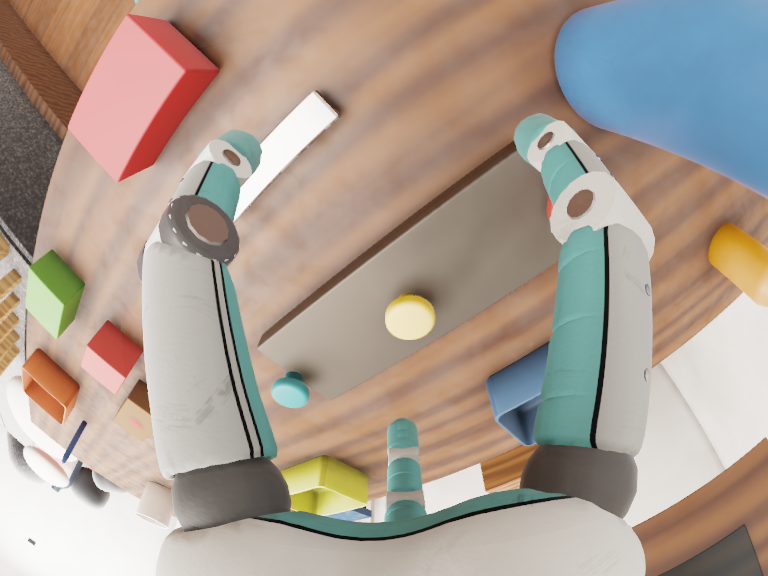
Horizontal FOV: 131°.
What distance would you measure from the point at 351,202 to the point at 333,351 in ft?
0.40

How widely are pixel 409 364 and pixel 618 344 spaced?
0.28m

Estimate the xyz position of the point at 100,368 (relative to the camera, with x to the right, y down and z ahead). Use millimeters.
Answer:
(-304, 86, 263)

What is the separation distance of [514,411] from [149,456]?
2.053 feet

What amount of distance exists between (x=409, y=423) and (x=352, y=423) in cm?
20.0

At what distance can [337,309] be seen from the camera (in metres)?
0.25

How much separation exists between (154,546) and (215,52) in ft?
17.32

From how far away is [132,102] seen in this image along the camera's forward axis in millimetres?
136

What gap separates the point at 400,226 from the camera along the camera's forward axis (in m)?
0.23

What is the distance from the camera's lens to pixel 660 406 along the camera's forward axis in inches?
51.26

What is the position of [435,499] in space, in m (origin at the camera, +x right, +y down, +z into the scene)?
(0.343, 1.409, 1.916)

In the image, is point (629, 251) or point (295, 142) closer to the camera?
point (629, 251)

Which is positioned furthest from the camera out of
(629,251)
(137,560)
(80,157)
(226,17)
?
(137,560)

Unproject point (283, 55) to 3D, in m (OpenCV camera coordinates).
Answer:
(-0.062, -0.144, 0.167)

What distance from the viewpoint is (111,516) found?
2.55 m

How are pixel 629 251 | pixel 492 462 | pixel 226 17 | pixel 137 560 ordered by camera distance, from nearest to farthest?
1. pixel 629 251
2. pixel 226 17
3. pixel 492 462
4. pixel 137 560

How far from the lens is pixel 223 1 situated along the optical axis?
5.56 inches

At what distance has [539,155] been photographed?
8.0 cm

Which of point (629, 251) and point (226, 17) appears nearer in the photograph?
point (629, 251)

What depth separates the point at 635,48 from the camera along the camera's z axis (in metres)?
0.09

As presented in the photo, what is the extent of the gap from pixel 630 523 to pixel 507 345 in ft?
5.54

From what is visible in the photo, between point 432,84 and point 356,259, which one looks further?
point 356,259

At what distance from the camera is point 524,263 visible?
225mm
